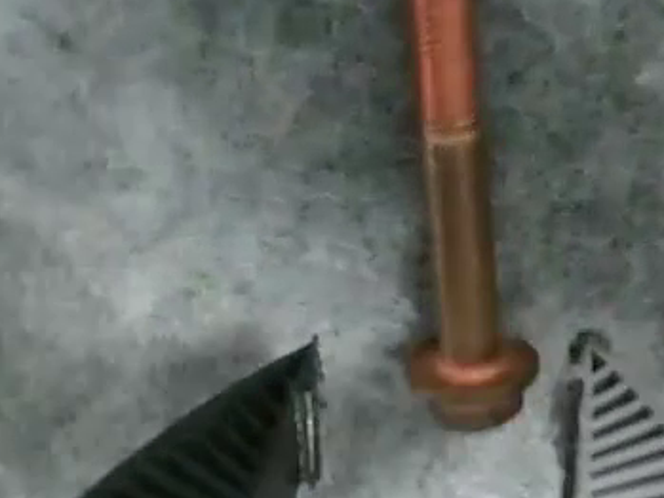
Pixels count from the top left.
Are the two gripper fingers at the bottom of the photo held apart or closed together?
The two gripper fingers are held apart.
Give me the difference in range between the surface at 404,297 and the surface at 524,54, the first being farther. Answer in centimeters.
2.0 centimetres.
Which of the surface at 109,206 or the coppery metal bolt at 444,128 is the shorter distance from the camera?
Going with the coppery metal bolt at 444,128.
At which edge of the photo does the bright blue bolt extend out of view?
The bolt is coppery orange-brown rather than bright blue, and it extends out of view at the top edge.
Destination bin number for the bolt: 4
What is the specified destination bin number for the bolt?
Bin number 4
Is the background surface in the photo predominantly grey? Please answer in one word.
Yes
